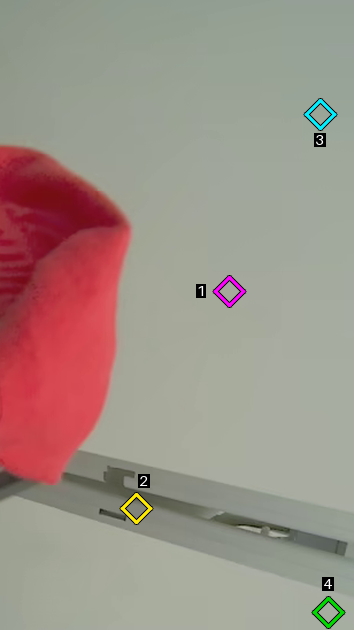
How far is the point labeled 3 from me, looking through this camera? about 62.0 cm
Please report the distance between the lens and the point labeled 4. about 59.4 cm
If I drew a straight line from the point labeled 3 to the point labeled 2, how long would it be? about 46.5 cm
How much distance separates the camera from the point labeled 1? about 63.6 cm
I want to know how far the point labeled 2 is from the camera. about 65.2 cm
